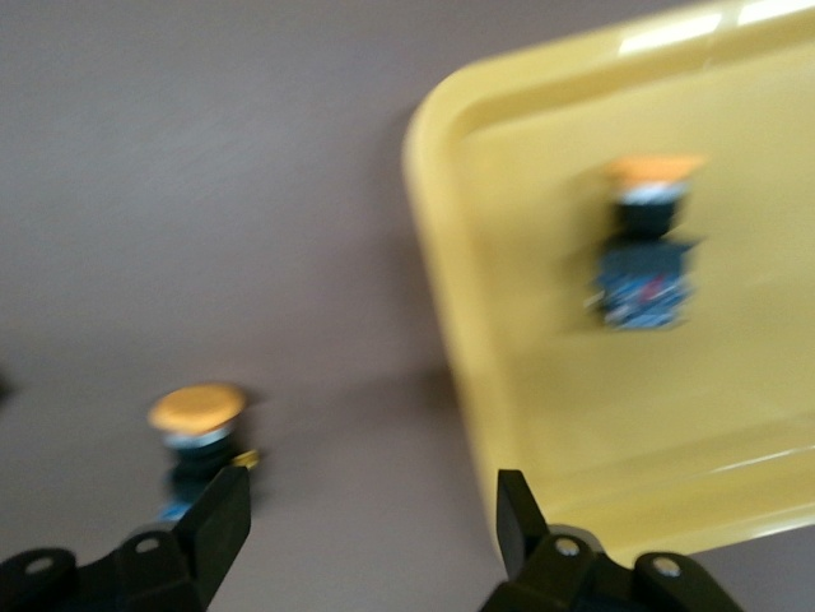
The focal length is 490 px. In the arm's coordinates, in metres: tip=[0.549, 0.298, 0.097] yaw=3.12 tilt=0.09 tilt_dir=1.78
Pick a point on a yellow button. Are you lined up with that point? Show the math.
Yellow button: pixel (194, 411)
Where the gripper would land: (384, 382)
Offset right in the image ≈ -0.091 m
Offset up in the image ≈ -0.003 m
Image right, in the arm's axes = (cos(yaw), sin(yaw)) = (cos(3.12), sin(3.12)) = (-1.000, 0.022)
Image up, in the arm's axes = (-sin(yaw), cos(yaw)) = (-0.022, -1.000)
Move = offset right * image right + offset up * image up = -0.091 * (-1.000, 0.022) + (-0.003) * (-0.022, -1.000) = (0.091, 0.001) m
Goal = tip + move = (0.549, 0.298) + (0.091, 0.001) = (0.640, 0.299) m
Distance to move = sqrt(0.091^2 + 0.001^2) = 0.091 m
Lined up (within 0.02 m)? 0.091 >= 0.02, so no
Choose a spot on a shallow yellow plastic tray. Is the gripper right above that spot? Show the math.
Shallow yellow plastic tray: pixel (669, 439)
Where the gripper would land: (384, 382)
Offset right in the image ≈ 0.160 m
Offset up in the image ≈ -0.039 m
Image right, in the arm's axes = (cos(yaw), sin(yaw)) = (cos(3.12), sin(3.12)) = (-1.000, 0.022)
Image up, in the arm's axes = (-sin(yaw), cos(yaw)) = (-0.022, -1.000)
Move = offset right * image right + offset up * image up = 0.160 * (-1.000, 0.022) + (-0.039) * (-0.022, -1.000) = (-0.159, 0.043) m
Goal = tip + move = (0.549, 0.298) + (-0.159, 0.043) = (0.390, 0.341) m
Distance to move = sqrt((-0.159)^2 + 0.043^2) = 0.165 m
Lined up (within 0.02 m)? 0.165 >= 0.02, so no
